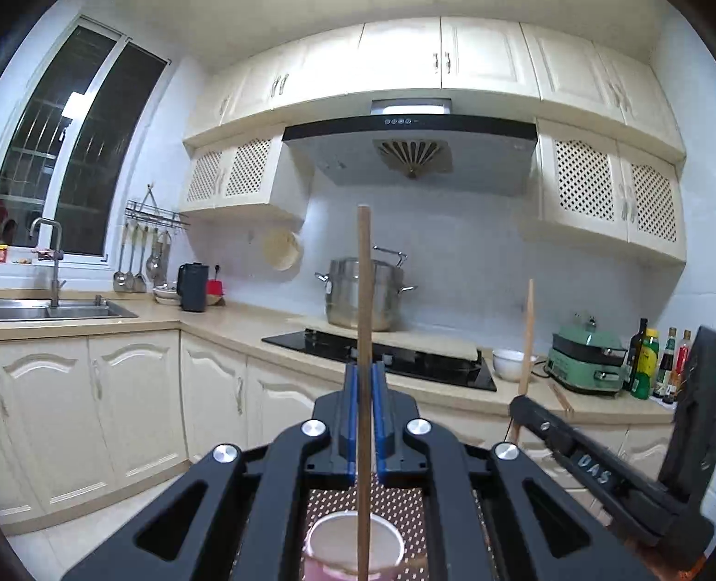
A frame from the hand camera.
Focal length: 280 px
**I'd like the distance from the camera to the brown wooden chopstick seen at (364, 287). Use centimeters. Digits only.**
13.1

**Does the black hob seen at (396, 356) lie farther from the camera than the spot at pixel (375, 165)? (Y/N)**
N.

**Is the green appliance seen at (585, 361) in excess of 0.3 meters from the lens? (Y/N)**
Y.

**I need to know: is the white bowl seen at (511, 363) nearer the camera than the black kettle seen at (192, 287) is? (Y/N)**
Y.

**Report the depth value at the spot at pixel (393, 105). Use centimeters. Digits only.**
92.4

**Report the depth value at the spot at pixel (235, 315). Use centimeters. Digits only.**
131.5

